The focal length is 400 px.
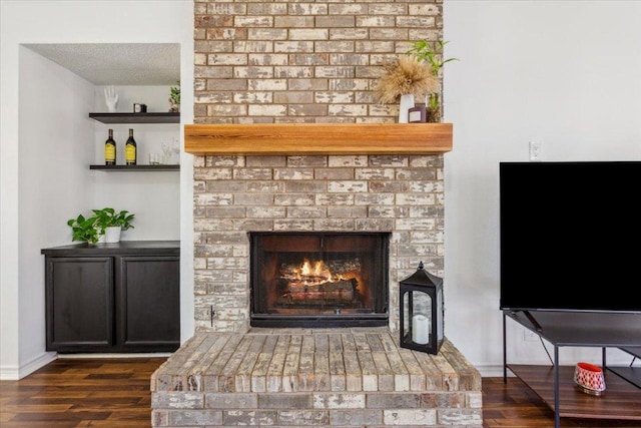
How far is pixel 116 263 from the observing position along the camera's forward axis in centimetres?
281

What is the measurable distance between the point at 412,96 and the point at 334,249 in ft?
3.26

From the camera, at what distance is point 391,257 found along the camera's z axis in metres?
2.37

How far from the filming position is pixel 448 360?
1.95 meters

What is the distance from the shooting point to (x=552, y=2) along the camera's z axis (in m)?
2.54

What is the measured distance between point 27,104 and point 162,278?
4.79ft

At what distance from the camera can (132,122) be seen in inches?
128

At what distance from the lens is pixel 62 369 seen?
8.96ft

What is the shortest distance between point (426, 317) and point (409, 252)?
0.40 m

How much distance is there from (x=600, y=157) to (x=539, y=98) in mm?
536

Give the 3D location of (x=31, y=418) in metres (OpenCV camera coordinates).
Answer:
(-1.50, 1.06, 2.08)

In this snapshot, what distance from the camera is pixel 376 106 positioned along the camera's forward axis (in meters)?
2.35

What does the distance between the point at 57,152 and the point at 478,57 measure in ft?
9.85

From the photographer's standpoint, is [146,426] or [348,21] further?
[348,21]

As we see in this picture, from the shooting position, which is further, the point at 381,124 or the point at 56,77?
the point at 56,77

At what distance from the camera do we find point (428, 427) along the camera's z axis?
178 centimetres

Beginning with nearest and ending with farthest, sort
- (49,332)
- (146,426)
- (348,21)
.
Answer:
(146,426), (348,21), (49,332)

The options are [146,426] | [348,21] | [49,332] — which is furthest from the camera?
[49,332]

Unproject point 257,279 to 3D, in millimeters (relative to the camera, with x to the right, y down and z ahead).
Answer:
(-382, 398, 2447)

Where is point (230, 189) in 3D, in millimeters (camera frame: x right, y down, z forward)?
(-529, -142, 2363)

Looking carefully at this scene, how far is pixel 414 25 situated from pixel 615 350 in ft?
7.83

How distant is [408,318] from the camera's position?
88.4 inches

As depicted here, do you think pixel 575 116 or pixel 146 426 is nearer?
pixel 146 426
